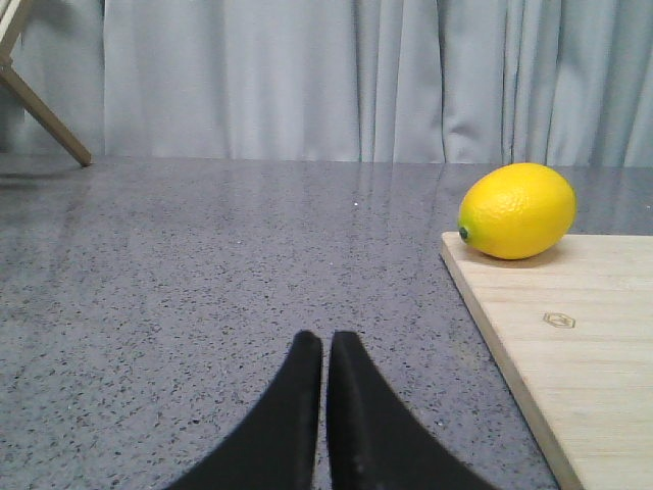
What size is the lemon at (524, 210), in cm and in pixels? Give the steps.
Physical size ≈ 7.8 cm
Opposite edges: (459, 210), (575, 210)
Size in pixels = 575 - 459 = 116 px
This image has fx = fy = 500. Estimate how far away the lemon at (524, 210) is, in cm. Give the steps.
Distance from the camera = focal length · physical size / size in pixels = 500 · 7.8 / 116 = 33.6 cm
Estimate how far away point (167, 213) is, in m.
0.503
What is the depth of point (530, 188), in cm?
34.2
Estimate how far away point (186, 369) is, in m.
0.269
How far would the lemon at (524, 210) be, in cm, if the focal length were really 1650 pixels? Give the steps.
Distance from the camera = focal length · physical size / size in pixels = 1650 · 7.8 / 116 = 110.9 cm
